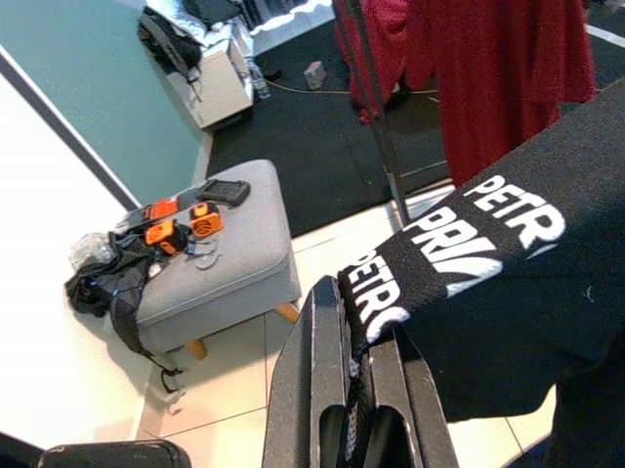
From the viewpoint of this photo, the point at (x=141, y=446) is 722 millimeters away.
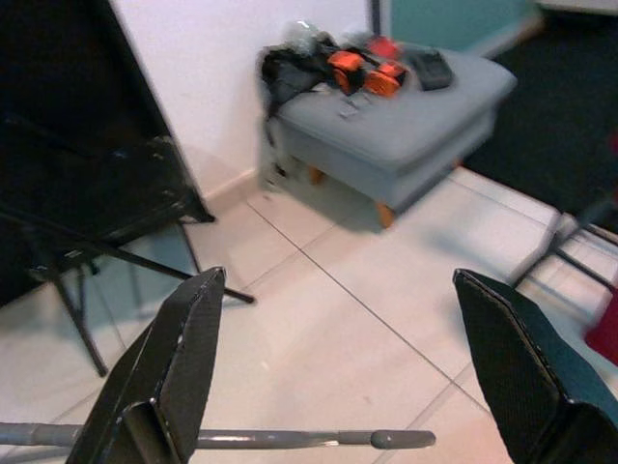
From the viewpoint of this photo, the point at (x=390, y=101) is 1003 millimeters away.
